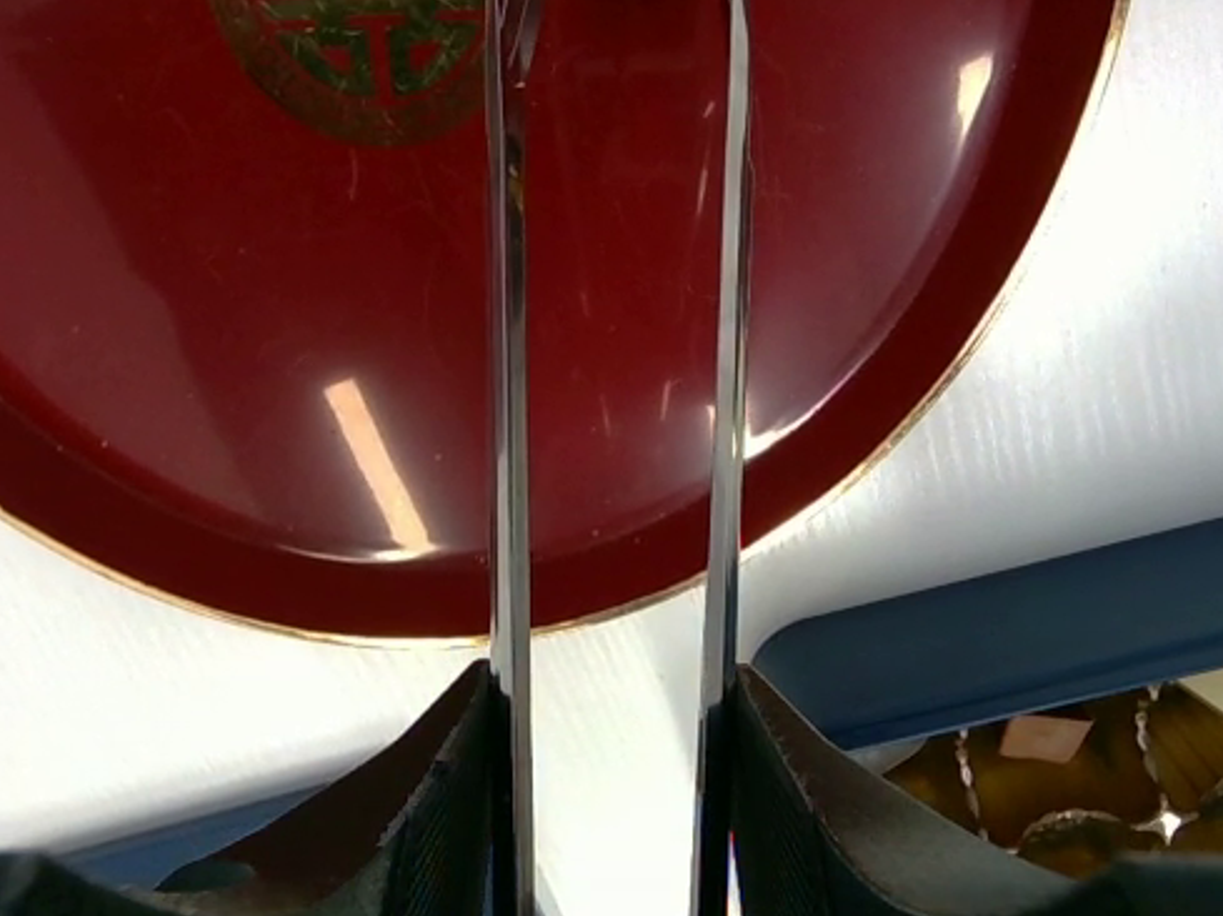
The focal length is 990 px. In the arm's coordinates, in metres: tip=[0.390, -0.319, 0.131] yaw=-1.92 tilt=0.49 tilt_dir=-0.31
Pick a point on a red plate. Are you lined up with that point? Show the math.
Red plate: at (161, 208)
Where the gripper would land: (624, 479)
Gap right in the picture ≈ -0.108 m
Gap up in the picture ≈ 0.065 m
Picture right, in the arm's axes = (cos(yaw), sin(yaw)) = (cos(-1.92), sin(-1.92)) = (-0.342, -0.940)
Picture up, in the arm's axes = (-sin(yaw), cos(yaw)) = (0.940, -0.342)
Move = gap right × picture right + gap up × picture up = -0.108 × (-0.342, -0.940) + 0.065 × (0.940, -0.342) = (0.098, 0.079) m
Target = tip + move = (0.390, -0.319) + (0.098, 0.079) = (0.488, -0.240) m
Distance to move = √(0.098² + 0.079²) = 0.126 m
Lined up (within 0.02 m)? 0.126 ≥ 0.02, so no
